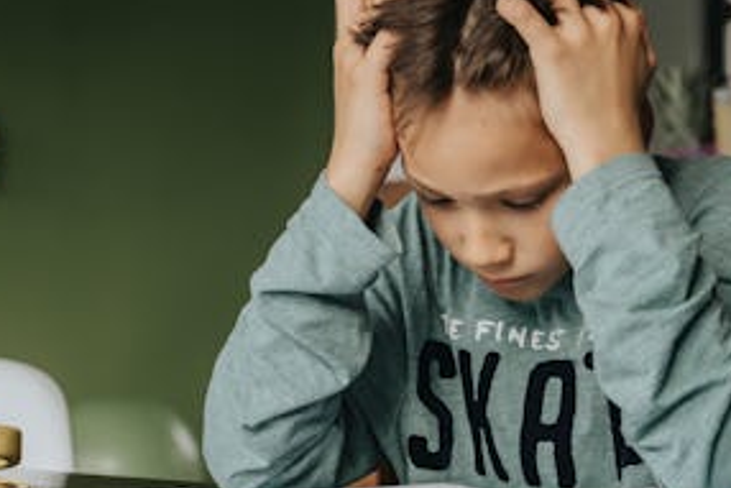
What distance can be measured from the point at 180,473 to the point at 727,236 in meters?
2.79

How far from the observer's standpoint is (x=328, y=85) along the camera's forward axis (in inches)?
295

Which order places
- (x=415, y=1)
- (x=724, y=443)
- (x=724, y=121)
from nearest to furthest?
(x=724, y=443), (x=415, y=1), (x=724, y=121)

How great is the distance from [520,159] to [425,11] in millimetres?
140

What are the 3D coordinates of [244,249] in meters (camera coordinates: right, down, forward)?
(-0.53, 0.02, 7.52)

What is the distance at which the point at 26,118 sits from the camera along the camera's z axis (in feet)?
21.9

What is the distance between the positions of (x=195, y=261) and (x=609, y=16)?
245 inches

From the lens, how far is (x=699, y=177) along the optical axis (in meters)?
1.28

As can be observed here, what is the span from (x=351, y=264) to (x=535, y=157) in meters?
0.15

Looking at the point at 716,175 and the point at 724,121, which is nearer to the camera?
the point at 716,175

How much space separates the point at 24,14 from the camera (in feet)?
21.9

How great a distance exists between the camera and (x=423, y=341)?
133 cm

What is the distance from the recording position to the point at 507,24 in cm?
116

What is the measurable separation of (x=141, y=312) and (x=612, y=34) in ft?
19.9

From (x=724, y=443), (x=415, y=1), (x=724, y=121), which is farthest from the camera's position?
(x=724, y=121)

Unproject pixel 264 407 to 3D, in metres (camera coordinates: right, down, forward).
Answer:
(-0.07, 0.11, 1.18)

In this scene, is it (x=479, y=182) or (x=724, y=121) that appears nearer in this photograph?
(x=479, y=182)

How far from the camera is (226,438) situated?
1214mm

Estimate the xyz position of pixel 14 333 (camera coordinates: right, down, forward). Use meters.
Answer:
(-1.34, 0.34, 6.60)

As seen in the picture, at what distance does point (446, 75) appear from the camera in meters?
1.15

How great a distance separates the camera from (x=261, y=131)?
761cm

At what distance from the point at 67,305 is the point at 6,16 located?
1.15 meters

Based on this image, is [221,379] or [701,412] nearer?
[701,412]
